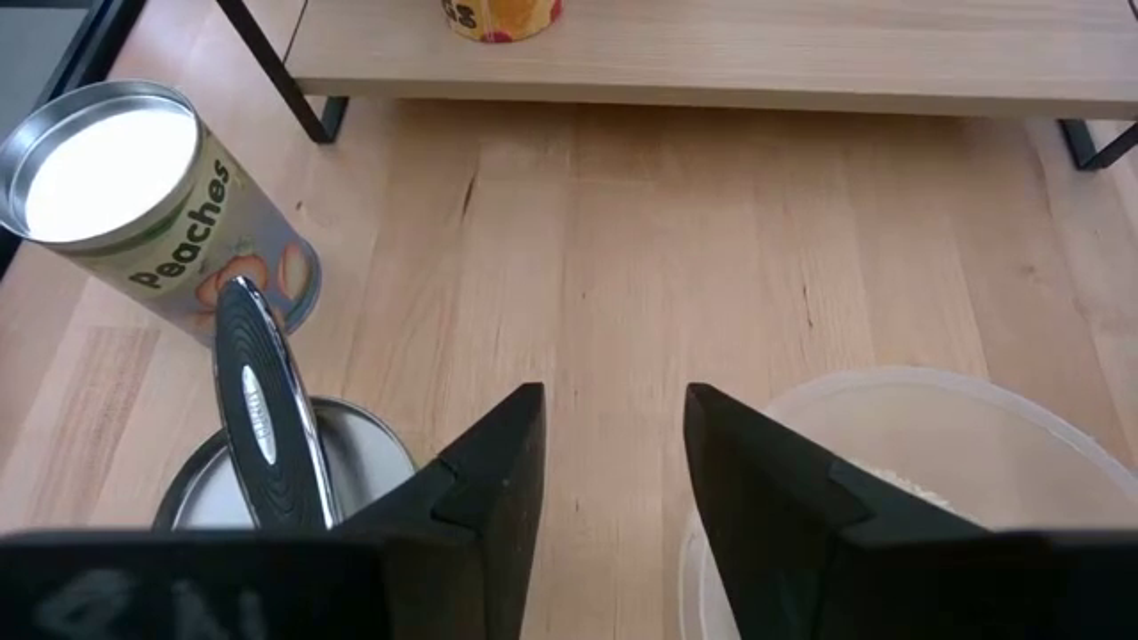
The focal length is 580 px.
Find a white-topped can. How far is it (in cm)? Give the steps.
Position in the image: (128, 192)
Edges: (120, 288), (211, 133)
Size in pixels = sqrt((211 - 120)^2 + (288 - 133)^2) = 180 px
True size: about 6.2 cm
Distance = focal length * true size / size in pixels = 580 * 6.2 / 180 = 20.0 cm
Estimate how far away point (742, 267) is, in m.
0.272
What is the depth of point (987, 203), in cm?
28.1
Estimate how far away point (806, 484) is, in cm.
6.7
